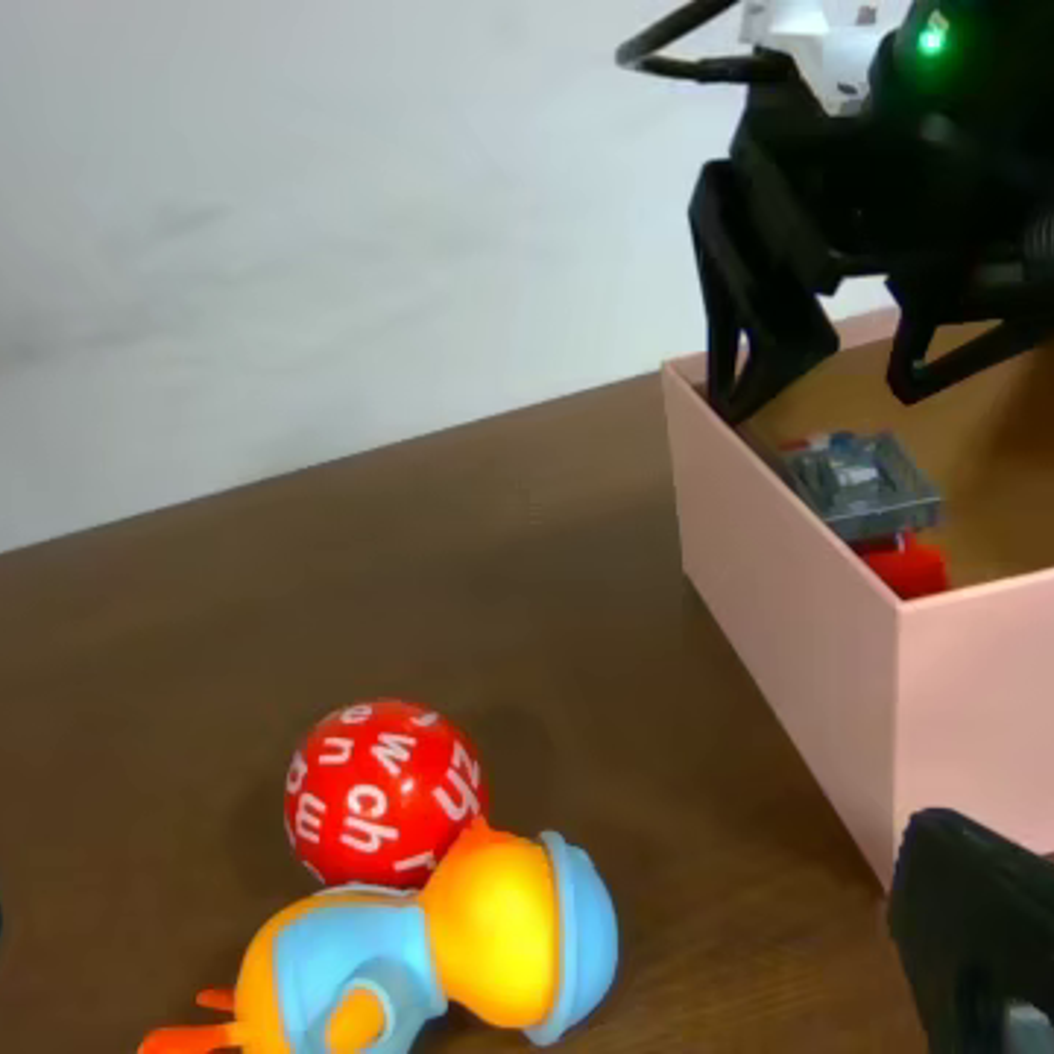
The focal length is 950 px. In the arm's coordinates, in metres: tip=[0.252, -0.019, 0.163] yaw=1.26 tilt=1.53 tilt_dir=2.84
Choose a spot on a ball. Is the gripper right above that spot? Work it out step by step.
Ball: at (385, 791)
Going straight down, the gripper lands: below the picture
Error right in the picture ≈ -0.048 m
Error up in the picture ≈ 0.146 m
Picture right, in the arm's axes = (cos(yaw), sin(yaw)) = (cos(1.26), sin(1.26)) = (0.306, 0.952)
Picture up, in the arm's axes = (-sin(yaw), cos(yaw)) = (-0.952, 0.306)
Move = error right × picture right + error up × picture up = -0.048 × (0.306, 0.952) + 0.146 × (-0.952, 0.306) = (-0.154, -0.001) m
Goal = tip + move = (0.252, -0.019) + (-0.154, -0.001) = (0.098, -0.020) m
Length of the move = √((-0.154)² + (-0.001)²) = 0.154 m
Lined up (within 0.02 m)? 0.154 ≥ 0.02, so no
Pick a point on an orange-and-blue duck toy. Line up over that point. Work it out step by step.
Orange-and-blue duck toy: at (496, 941)
Going straight down, the gripper lands: below the picture
Error right in the picture ≈ -0.017 m
Error up in the picture ≈ 0.096 m
Picture right, in the arm's axes = (cos(yaw), sin(yaw)) = (cos(1.26), sin(1.26)) = (0.306, 0.952)
Picture up, in the arm's axes = (-sin(yaw), cos(yaw)) = (-0.952, 0.306)
Move = error right × picture right + error up × picture up = -0.017 × (0.306, 0.952) + 0.096 × (-0.952, 0.306) = (-0.097, 0.013) m
Goal = tip + move = (0.252, -0.019) + (-0.097, 0.013) = (0.155, -0.006) m
Length of the move = √((-0.097)² + 0.013²) = 0.098 m
Lined up to begin with (within 0.02 m)? 0.098 ≥ 0.02, so no
